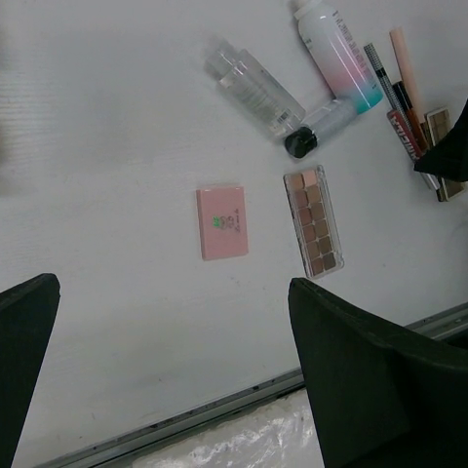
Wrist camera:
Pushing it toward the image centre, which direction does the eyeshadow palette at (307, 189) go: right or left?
left
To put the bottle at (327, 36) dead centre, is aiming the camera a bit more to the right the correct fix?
yes
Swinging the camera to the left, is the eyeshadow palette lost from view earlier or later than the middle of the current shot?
earlier
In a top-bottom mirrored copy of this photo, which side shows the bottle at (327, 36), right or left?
right
